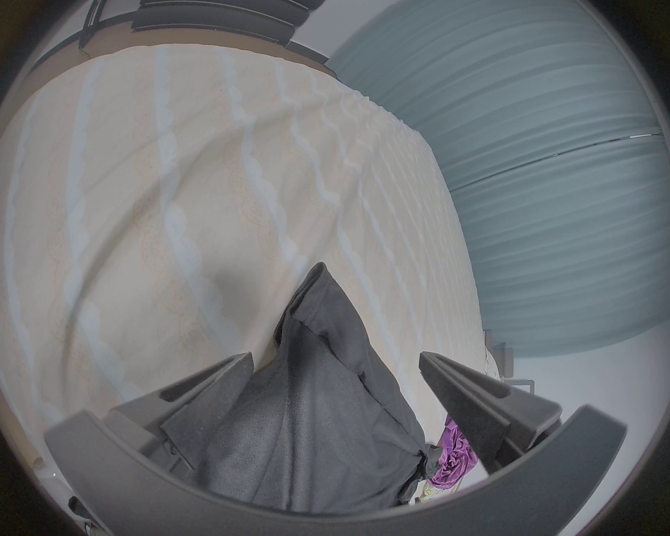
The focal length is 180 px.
Prompt: How far is the point at (179, 216) to the point at (346, 351)? (Unit: cm) No need to be exact.
Response: Close to 17 cm.

Prompt: How far is the point at (208, 233) to the point at (443, 175)? (Unit: cm) No need to be exact.
Response: Close to 148 cm.

Prompt: How far is the point at (372, 129) to the point at (274, 423)? (Unit: cm) No need to be exact.
Response: Close to 47 cm.

Prompt: Can you tell how far the point at (208, 233) is from the camera? (Unit: cm) No need to be exact.
Response: The depth is 11 cm.

Prompt: Which sits in front relative to the camera, the point at (274, 423) or the point at (333, 158)?
Response: The point at (274, 423).

